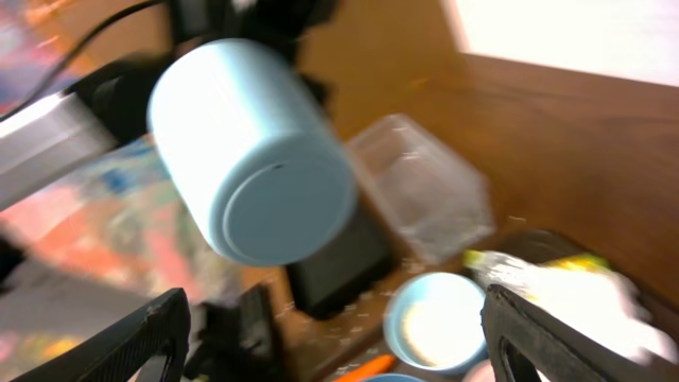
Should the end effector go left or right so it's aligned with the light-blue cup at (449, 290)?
Right

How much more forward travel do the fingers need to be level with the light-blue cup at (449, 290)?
27.1 cm

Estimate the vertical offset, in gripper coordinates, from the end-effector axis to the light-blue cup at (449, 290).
22.5 cm down

